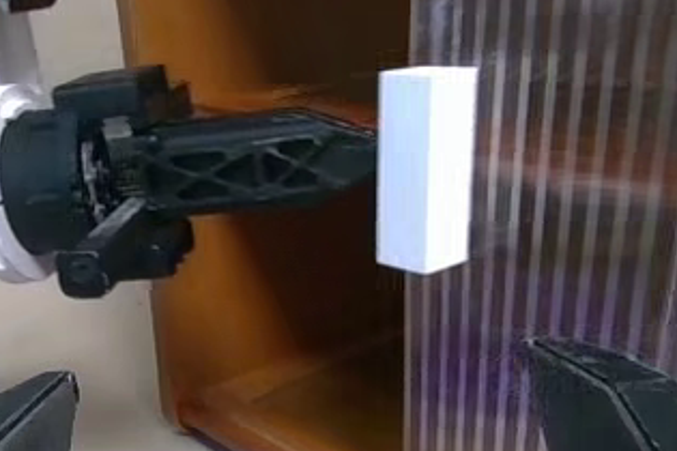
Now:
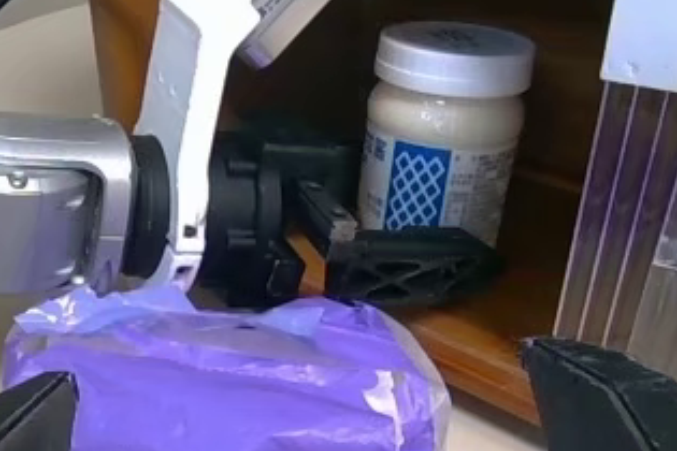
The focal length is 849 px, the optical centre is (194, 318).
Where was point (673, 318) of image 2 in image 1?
out of view
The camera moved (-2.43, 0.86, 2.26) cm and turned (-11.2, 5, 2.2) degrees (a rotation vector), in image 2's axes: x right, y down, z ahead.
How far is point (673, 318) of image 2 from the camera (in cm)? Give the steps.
In image 1: out of view, so can't triangulate
Estimated depth ≈ 22.5 cm
